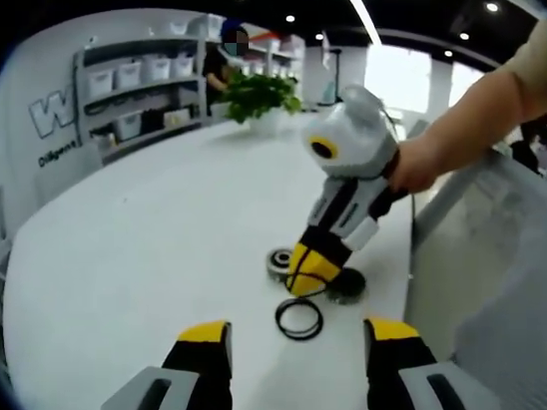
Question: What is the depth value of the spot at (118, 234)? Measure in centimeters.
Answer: 31.6cm.

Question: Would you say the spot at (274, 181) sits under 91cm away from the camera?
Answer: Yes.

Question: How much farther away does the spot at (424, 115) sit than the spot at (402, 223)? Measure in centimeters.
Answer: 327.5cm.

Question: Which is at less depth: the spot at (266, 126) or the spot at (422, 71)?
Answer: The spot at (266, 126).

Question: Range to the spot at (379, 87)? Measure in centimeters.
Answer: 384.9cm.

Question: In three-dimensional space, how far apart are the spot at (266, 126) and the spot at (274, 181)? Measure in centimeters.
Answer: 48.6cm.

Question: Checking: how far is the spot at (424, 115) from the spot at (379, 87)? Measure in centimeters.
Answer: 120.6cm.

